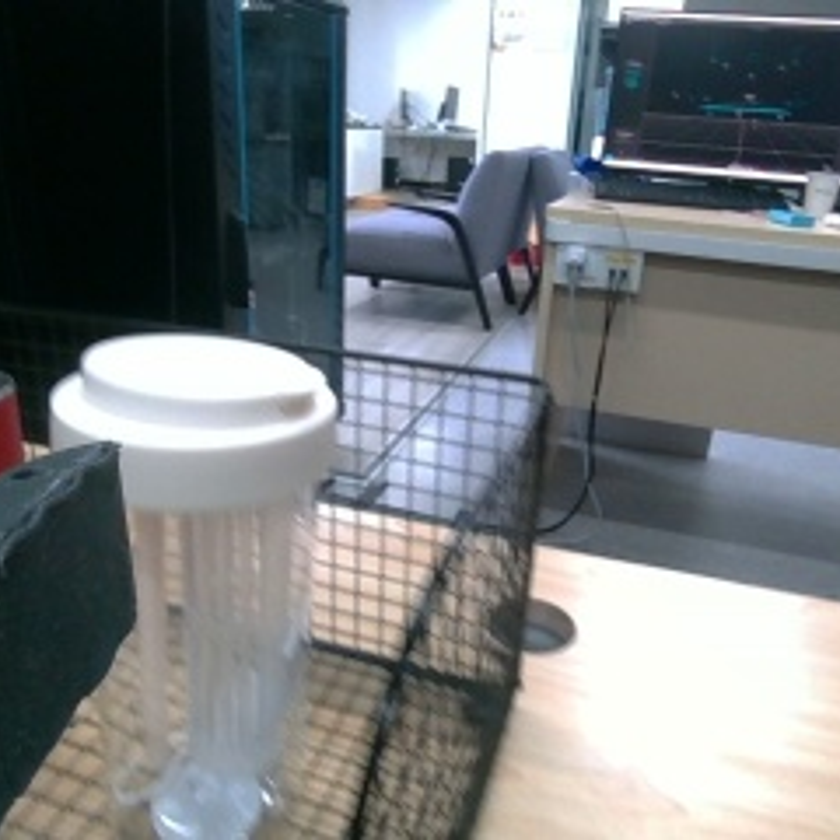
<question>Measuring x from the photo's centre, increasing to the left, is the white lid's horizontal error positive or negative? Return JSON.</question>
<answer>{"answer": "positive"}</answer>
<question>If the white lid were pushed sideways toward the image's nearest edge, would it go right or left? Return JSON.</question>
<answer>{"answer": "left"}</answer>
